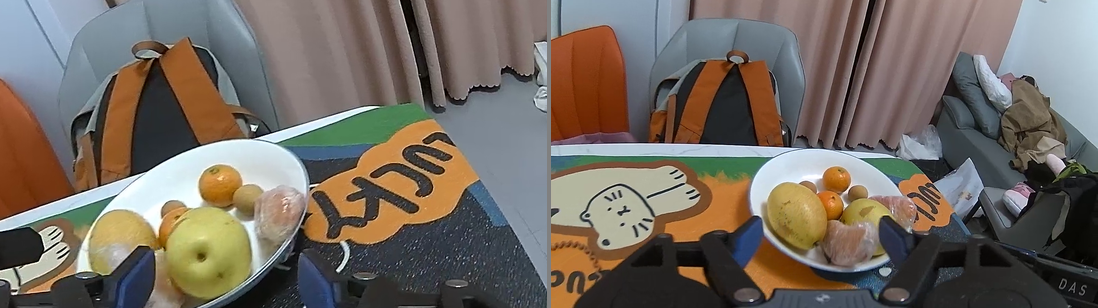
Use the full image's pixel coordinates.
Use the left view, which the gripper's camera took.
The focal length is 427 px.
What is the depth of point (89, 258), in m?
0.316
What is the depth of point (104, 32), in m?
0.869
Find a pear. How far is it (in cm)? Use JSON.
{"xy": [210, 251], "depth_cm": 25.6}
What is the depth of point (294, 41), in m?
1.449
